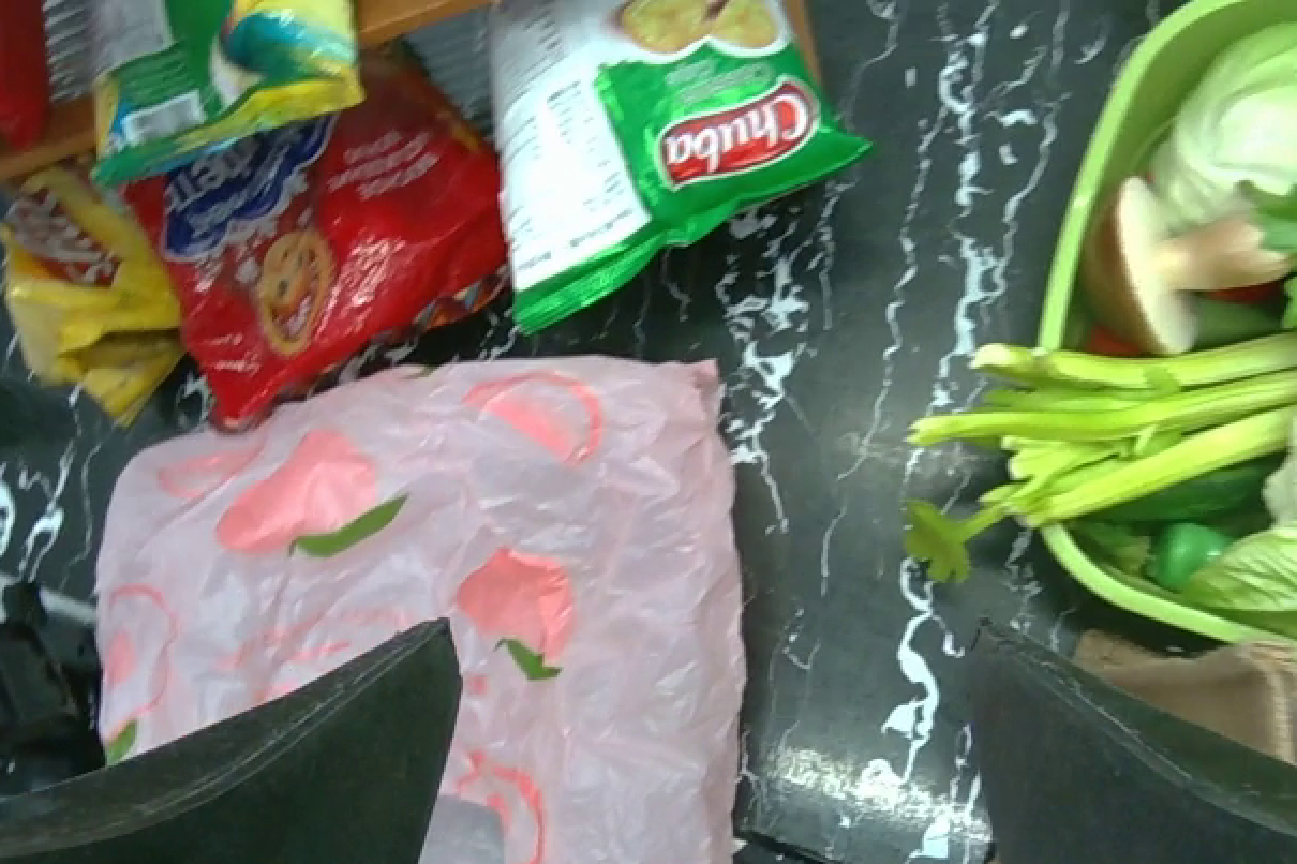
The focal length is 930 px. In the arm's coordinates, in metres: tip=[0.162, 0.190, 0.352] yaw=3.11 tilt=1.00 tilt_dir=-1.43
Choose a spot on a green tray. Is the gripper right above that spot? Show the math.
Green tray: at (1150, 65)
Spot straight below the gripper: (883, 629)
Gap right in the image ≈ 0.126 m
Gap up in the image ≈ 0.240 m
Image right, in the arm's axes = (cos(yaw), sin(yaw)) = (cos(3.11), sin(3.11)) = (-1.000, 0.032)
Image up, in the arm's axes = (-sin(yaw), cos(yaw)) = (-0.032, -1.000)
Move = gap right × image right + gap up × image up = 0.126 × (-1.000, 0.032) + 0.240 × (-0.032, -1.000) = (-0.134, -0.236) m
New position = tip + move = (0.162, 0.190) + (-0.134, -0.236) = (0.028, -0.046) m
Length of the move = √((-0.134)² + (-0.236)²) = 0.271 m
Lined up (within 0.02 m)? 0.271 ≥ 0.02, so no
